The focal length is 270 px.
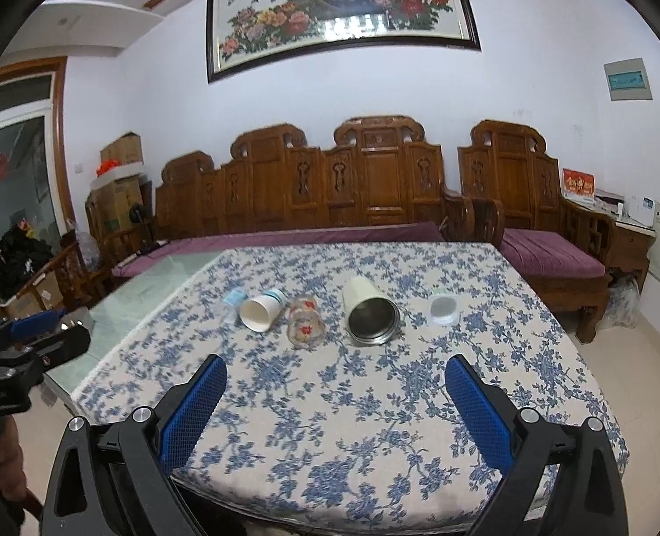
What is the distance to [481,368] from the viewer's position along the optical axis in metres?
0.352

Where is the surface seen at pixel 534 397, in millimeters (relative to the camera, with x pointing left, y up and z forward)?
(-294, -181, 273)

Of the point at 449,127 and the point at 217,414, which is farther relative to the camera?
the point at 449,127

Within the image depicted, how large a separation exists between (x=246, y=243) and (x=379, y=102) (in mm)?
1125

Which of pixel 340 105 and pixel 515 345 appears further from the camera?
pixel 340 105

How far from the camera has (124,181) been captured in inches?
62.83

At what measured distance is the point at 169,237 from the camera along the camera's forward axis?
6.103 ft

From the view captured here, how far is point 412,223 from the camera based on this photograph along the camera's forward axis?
1.455 m

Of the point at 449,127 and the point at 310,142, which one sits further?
the point at 310,142

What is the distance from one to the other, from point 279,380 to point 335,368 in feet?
0.297

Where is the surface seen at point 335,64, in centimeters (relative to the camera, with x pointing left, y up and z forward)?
(-2.4, 123.7, 129.7)

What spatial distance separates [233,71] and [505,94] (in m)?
1.752

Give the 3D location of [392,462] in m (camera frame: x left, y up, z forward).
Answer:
(-0.070, -0.220, 0.244)

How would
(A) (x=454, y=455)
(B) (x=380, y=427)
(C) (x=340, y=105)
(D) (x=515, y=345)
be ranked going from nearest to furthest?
1. (A) (x=454, y=455)
2. (B) (x=380, y=427)
3. (D) (x=515, y=345)
4. (C) (x=340, y=105)

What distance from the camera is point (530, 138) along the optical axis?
3.808 ft

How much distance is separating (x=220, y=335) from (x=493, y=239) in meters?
0.971

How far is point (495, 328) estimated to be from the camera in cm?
43.2

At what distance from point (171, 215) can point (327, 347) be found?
193.1 centimetres

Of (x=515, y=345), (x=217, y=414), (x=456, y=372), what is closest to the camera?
(x=456, y=372)

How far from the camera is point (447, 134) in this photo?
1327mm

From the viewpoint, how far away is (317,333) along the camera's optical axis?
0.472 meters

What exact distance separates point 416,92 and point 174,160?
1.762 meters

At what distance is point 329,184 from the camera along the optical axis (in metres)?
1.530
